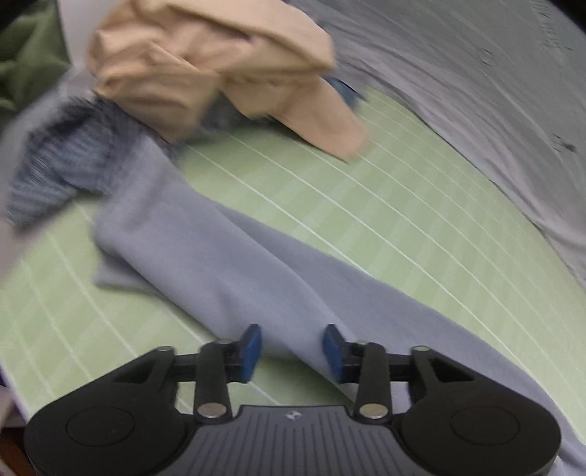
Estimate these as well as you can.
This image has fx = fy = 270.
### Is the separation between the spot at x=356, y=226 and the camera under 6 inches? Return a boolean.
false

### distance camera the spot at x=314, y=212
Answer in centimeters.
27.8 centimeters

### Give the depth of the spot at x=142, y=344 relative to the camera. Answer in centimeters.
20.0 centimeters

